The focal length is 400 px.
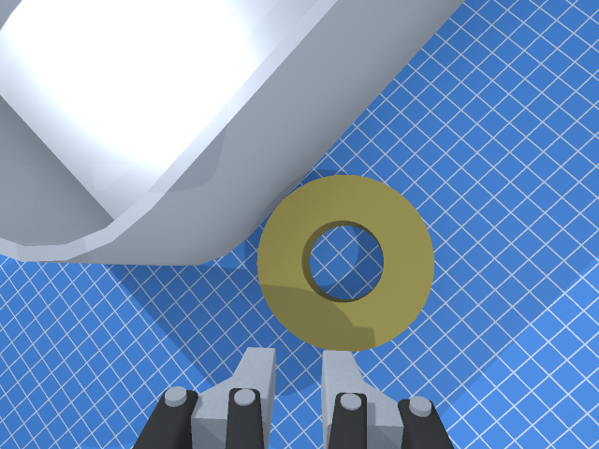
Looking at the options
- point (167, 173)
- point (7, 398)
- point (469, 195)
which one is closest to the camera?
point (167, 173)

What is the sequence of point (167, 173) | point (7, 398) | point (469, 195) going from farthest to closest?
point (7, 398) > point (469, 195) > point (167, 173)

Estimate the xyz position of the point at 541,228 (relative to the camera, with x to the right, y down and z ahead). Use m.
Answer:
(0.097, 0.002, 0.159)

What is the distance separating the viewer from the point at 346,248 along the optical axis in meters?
0.173

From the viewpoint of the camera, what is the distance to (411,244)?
0.491 feet

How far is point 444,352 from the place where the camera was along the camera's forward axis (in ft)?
0.527

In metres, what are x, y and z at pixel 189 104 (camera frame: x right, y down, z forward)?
(-0.054, -0.059, 0.193)

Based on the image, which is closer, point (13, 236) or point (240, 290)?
point (13, 236)

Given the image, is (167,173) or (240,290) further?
(240,290)

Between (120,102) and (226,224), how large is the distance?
0.334ft

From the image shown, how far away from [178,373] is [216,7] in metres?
0.178

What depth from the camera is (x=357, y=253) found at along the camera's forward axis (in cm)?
17.2

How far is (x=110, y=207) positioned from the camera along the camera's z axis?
19.5 centimetres

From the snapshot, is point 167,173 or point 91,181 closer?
point 167,173

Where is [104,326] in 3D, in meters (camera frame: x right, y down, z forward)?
(-0.094, 0.050, 0.192)

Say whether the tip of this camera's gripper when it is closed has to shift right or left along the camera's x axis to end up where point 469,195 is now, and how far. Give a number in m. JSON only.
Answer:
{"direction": "right", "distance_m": 0.071}

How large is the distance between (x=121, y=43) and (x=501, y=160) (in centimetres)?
19.3

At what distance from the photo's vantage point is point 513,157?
16.4cm

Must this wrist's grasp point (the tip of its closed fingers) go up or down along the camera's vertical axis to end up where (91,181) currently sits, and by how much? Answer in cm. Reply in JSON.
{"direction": "up", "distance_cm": 6.3}

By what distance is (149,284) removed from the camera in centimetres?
19.0

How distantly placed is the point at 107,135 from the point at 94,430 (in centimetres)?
14.3

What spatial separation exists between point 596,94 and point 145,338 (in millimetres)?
222

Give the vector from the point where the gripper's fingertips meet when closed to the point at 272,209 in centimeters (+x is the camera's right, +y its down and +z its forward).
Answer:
(-1.2, -4.8, 6.9)

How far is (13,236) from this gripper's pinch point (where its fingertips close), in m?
0.095

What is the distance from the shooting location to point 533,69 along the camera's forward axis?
167mm

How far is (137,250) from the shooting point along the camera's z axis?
0.398ft

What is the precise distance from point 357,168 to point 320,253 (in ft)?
0.134
